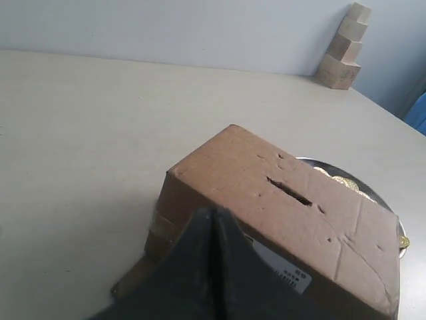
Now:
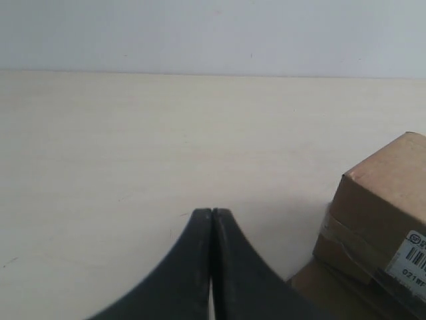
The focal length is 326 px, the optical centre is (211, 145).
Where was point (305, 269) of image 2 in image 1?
[135, 267]
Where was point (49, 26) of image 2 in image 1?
out of view
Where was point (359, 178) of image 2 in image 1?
[182, 174]
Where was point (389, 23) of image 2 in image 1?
[227, 17]
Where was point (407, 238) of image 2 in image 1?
hidden
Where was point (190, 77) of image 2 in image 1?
[14, 53]
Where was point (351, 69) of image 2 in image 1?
[196, 57]
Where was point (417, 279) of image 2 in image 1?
hidden
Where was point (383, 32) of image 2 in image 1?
[222, 25]
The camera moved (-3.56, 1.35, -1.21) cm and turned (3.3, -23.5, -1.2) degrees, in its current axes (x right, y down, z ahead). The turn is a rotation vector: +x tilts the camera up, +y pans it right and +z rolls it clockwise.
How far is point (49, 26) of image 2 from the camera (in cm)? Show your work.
Match in image 1: out of view, so can't triangulate
Estimated depth ≈ 59.1 cm
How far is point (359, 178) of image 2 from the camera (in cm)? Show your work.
Match in image 1: (182, 174)
Lens distortion: small
Without the rotation = (182, 174) rotated by (-3.3, 23.5, 1.2) degrees = (319, 196)
Disparity in x = 319 − 359 = -40 px
Pixels from centre = 319 − 211 = 108 px
Depth = (focal length × move right − pixels from centre × move ahead) / disparity = (326 × (-3.56) − 108 × (-1.21)) / (-40) = (-1160.56 − (-130.68)) / (-40) = -1029.88 / (-40) = 25.7 cm
